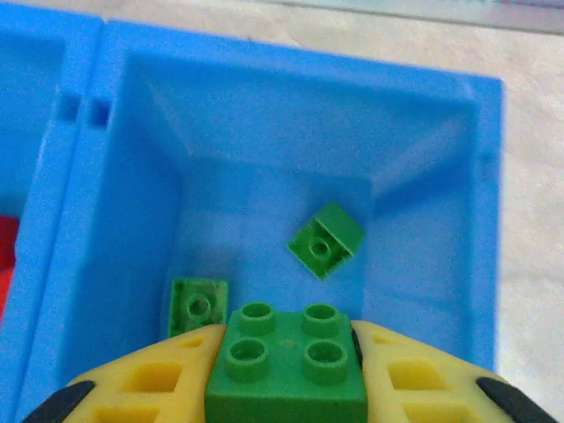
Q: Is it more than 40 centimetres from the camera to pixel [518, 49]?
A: no
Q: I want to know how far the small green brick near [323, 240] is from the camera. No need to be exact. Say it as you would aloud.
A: twenty centimetres
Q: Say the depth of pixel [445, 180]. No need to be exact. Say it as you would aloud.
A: fifteen centimetres
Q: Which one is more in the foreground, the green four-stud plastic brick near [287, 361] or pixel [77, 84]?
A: the green four-stud plastic brick near [287, 361]
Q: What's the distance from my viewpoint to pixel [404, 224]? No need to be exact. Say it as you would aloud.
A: eighteen centimetres
